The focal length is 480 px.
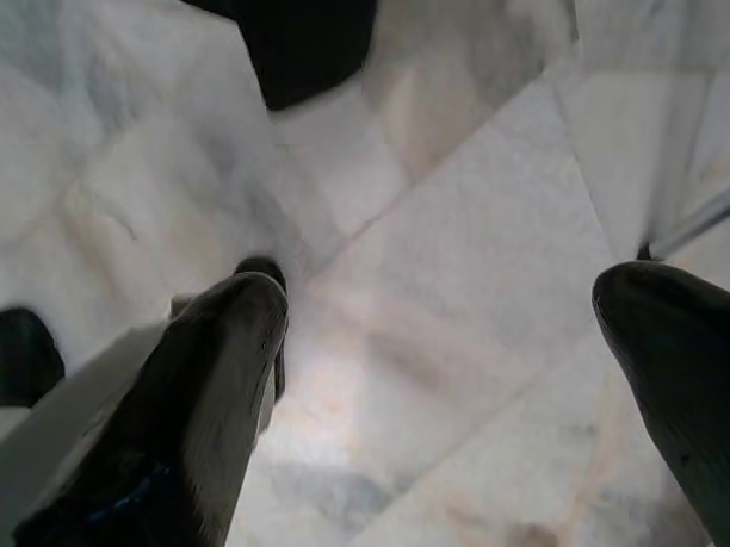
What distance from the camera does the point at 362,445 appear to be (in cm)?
65.3

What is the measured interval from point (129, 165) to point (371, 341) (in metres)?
0.370

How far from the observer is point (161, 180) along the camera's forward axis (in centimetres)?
57.6

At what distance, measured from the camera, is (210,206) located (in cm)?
58.6

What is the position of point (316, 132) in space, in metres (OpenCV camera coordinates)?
(-0.059, -0.172, 0.586)

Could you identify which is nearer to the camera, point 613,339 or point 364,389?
point 613,339

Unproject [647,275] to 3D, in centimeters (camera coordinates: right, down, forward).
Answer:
(5.4, 0.0, 9.2)

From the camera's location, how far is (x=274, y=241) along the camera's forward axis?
60.0 cm

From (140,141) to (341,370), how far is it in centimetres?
37.7

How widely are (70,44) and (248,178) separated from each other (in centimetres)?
24.8

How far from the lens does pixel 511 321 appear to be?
0.651m

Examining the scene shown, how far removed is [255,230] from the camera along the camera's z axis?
59.6 cm

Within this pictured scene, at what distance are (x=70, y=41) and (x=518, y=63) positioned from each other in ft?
1.753

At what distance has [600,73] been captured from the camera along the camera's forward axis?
616mm

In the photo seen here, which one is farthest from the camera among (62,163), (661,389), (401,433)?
(401,433)

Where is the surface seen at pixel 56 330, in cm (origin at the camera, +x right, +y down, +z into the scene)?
(-38.2, 7.1, 58.7)

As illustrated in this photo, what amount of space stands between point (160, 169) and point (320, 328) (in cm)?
27.7

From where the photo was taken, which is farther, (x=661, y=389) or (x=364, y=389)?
(x=364, y=389)

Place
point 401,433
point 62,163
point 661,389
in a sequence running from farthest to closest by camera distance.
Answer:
point 401,433 > point 62,163 > point 661,389

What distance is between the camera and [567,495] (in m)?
0.711

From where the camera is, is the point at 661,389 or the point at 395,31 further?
the point at 395,31

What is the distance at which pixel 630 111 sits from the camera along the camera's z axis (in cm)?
62.7

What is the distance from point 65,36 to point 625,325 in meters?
0.662
